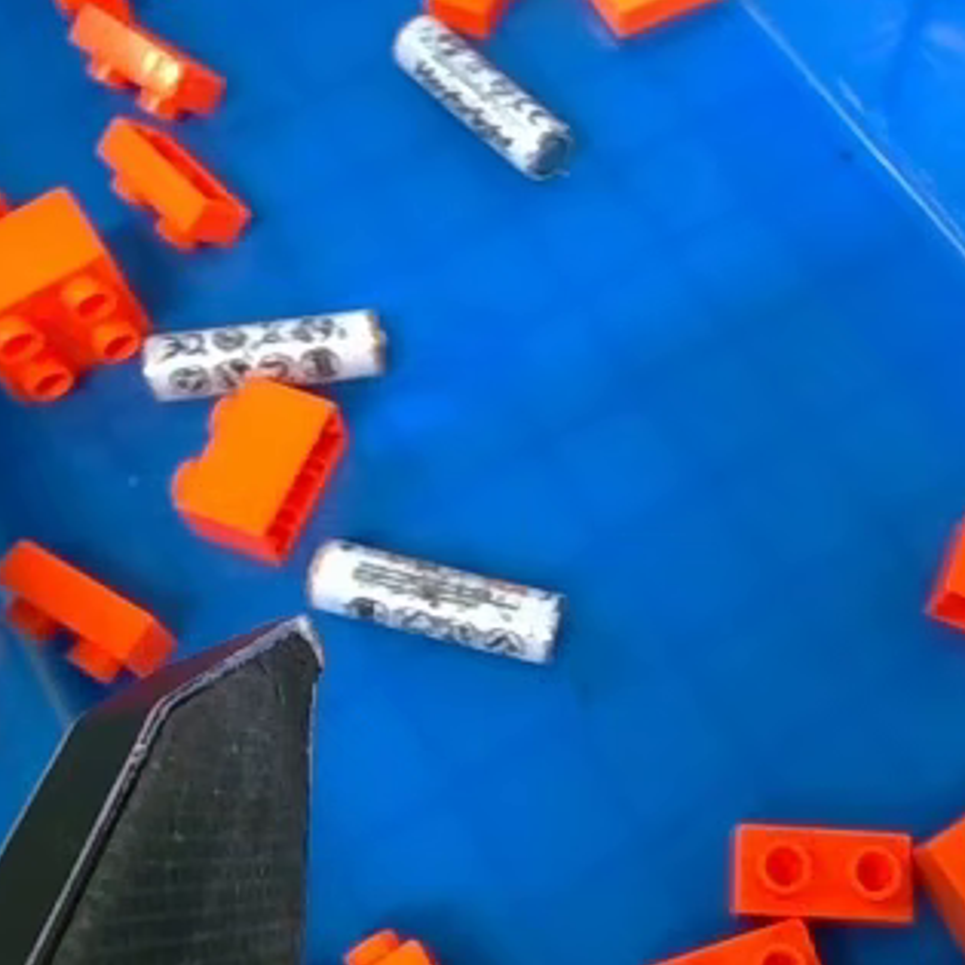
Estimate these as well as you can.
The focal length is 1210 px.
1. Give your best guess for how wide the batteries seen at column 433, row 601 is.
13 mm
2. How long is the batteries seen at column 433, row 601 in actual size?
45 mm
